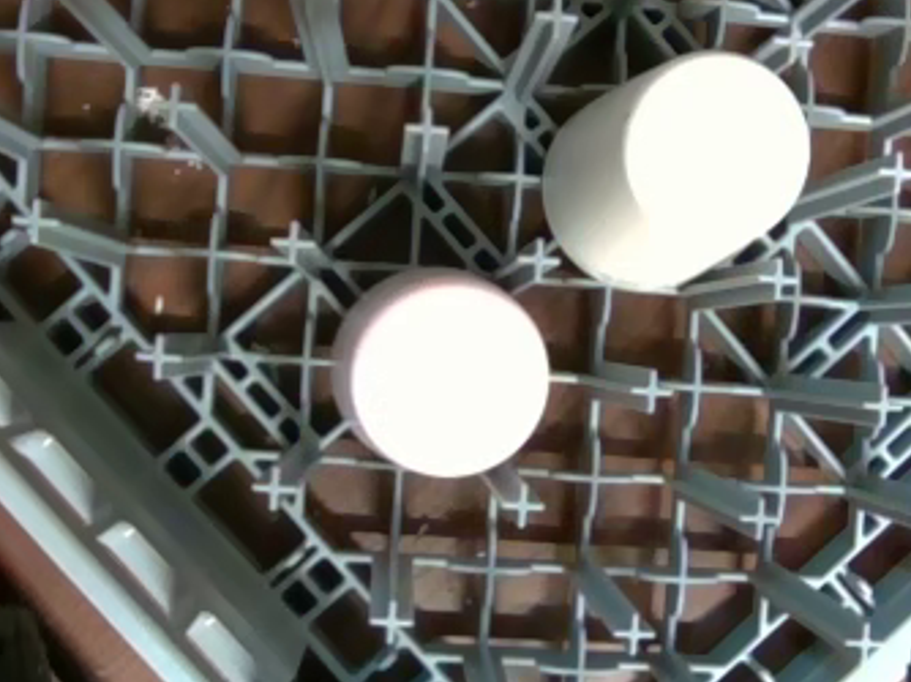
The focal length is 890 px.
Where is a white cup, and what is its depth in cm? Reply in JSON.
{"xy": [677, 159], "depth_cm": 25.8}
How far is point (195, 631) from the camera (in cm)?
28.1
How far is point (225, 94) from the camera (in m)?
0.342
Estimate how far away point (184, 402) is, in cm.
34.6
